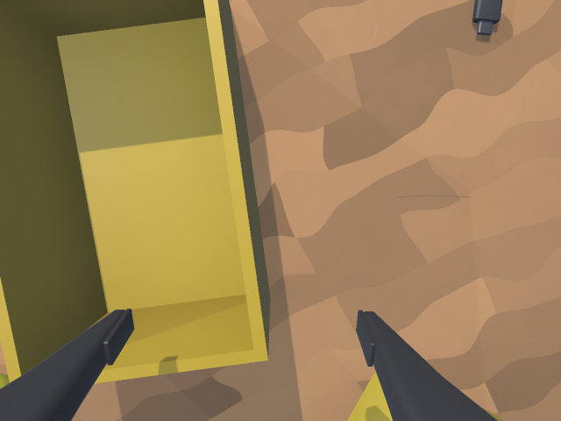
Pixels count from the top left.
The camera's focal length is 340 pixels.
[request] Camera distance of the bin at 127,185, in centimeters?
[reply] 20 cm.
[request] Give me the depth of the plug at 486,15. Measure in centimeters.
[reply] 19 cm.
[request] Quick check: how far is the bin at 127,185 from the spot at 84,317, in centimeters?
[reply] 8 cm.
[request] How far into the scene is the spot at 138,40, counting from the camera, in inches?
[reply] 8 in.
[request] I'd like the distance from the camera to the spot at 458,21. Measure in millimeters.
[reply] 198 mm.
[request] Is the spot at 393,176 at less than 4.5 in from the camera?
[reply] No.
